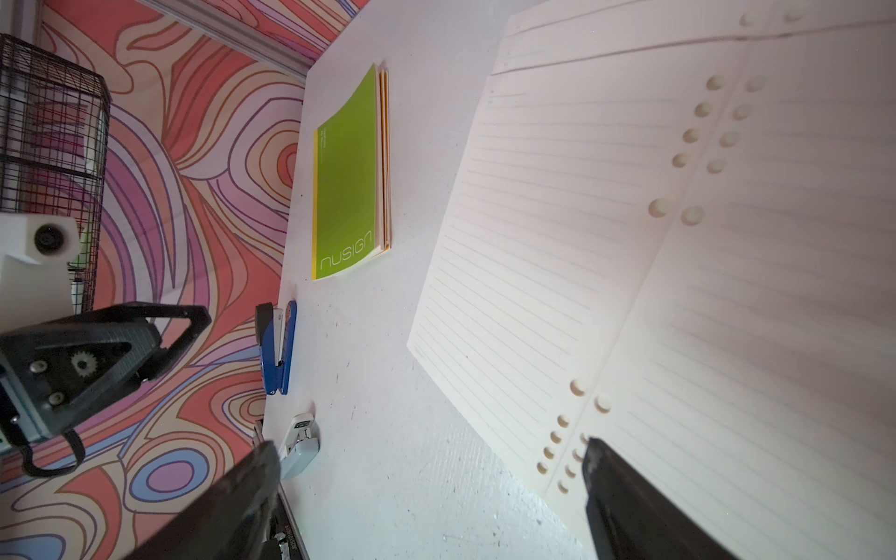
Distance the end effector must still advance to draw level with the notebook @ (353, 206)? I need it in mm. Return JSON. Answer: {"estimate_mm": 297}
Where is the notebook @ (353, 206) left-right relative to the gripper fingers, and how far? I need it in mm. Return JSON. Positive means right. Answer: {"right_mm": -99}
